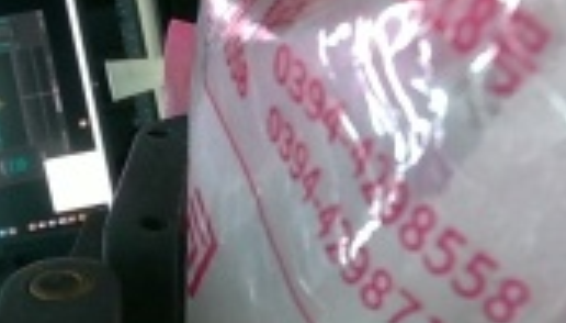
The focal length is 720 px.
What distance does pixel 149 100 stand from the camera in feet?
6.139

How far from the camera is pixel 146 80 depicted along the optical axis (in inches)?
63.29

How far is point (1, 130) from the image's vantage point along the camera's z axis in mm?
2048

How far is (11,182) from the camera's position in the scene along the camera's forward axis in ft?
6.796

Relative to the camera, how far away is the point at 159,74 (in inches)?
63.17

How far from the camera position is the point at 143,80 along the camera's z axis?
161.1 centimetres

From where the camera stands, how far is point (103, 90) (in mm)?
2067

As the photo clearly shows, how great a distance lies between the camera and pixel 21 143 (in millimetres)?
2058

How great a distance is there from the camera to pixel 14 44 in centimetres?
202.2
